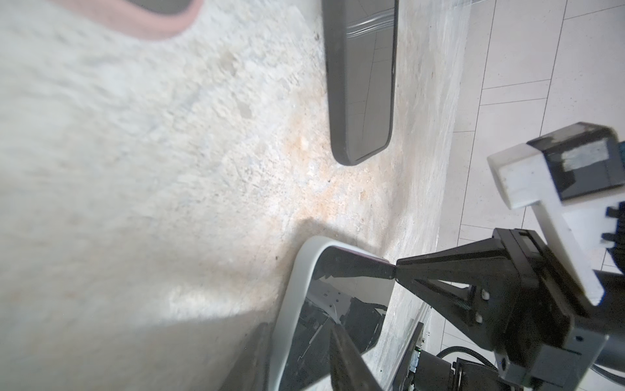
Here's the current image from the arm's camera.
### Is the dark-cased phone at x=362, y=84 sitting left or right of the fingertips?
right

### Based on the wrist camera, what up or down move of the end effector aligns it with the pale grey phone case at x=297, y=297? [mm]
10 up

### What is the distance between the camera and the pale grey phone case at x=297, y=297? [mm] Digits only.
99

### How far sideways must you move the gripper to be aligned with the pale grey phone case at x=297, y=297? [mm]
1 left

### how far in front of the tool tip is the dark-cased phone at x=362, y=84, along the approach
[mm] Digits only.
74

